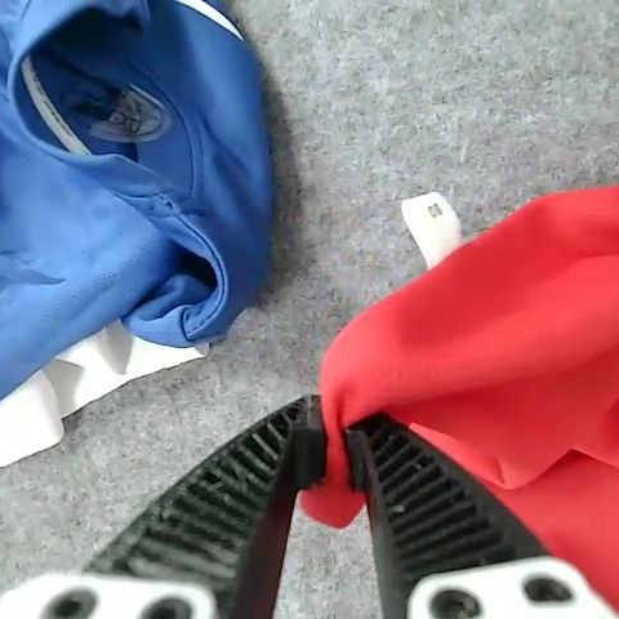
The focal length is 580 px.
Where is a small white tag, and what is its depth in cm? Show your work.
Location: (432, 225)
Opposite edges: (413, 236), (457, 214)
Span in the image = √((457 - 413)² + (236 - 214)²) = 49 px
Physical span ≈ 1.7 cm
Depth = focal length × physical span / span in the image = 580 × 1.7 / 49 = 20.1 cm
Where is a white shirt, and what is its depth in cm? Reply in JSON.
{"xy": [49, 393], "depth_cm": 22.8}
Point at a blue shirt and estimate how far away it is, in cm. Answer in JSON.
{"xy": [74, 232], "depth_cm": 20.2}
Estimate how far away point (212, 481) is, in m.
0.098
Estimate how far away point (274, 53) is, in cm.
22.9
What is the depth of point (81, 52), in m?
0.200
